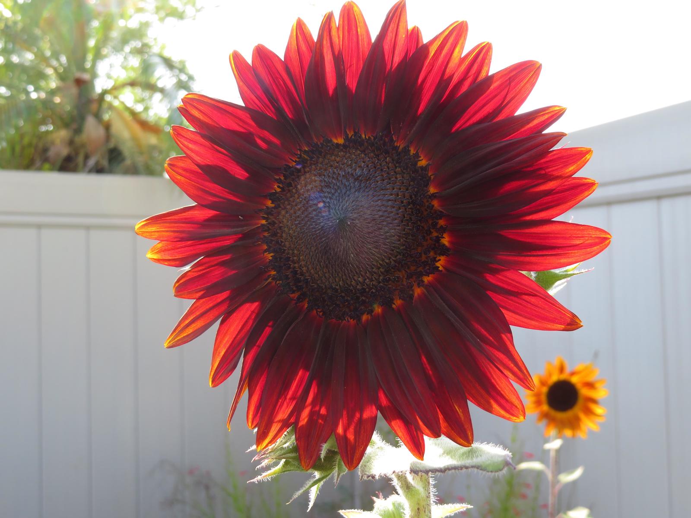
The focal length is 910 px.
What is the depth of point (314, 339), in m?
0.411
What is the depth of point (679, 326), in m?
1.065
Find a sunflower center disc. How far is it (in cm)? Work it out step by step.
Position in the image: (353, 226)
Endpoints: (302, 301), (404, 148)
Apparent size = sqrt((404 - 302)^2 + (301 - 148)^2) = 184 px
Real size ≈ 8.2 cm
Depth = focal length * real size / apparent size = 910 * 8.2 / 184 = 40.6 cm
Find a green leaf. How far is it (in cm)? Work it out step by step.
Position in the image: (433, 458)
Endpoints: (360, 463), (511, 456)
Apparent size = sqrt((511 - 360)^2 + (463 - 456)^2) = 151 px
Real size ≈ 6.1 cm
Depth = focal length * real size / apparent size = 910 * 6.1 / 151 = 36.8 cm
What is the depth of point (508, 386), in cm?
35.1
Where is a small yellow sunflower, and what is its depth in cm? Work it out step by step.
Position in the image: (568, 399)
Endpoints: (534, 376), (604, 420)
Apparent size = sqrt((604 - 534)^2 + (420 - 376)^2) = 83 px
Real size ≈ 8.7 cm
Depth = focal length * real size / apparent size = 910 * 8.7 / 83 = 95.4 cm
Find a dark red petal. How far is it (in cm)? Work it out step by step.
Position in the image: (530, 243)
Endpoints: (448, 243), (609, 243)
Apparent size = 609 - 448 = 161 px
Real size ≈ 6.2 cm
Depth = focal length * real size / apparent size = 910 * 6.2 / 161 = 35.0 cm
